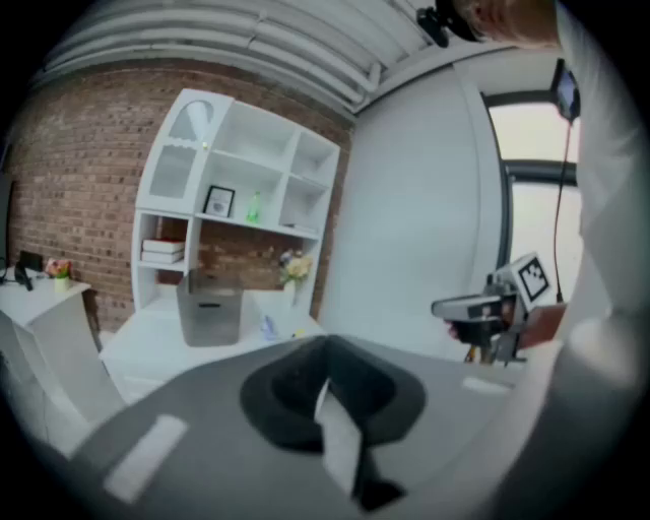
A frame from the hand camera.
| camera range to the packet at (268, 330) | 629mm |
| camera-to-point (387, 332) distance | 865mm |
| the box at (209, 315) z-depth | 454mm |
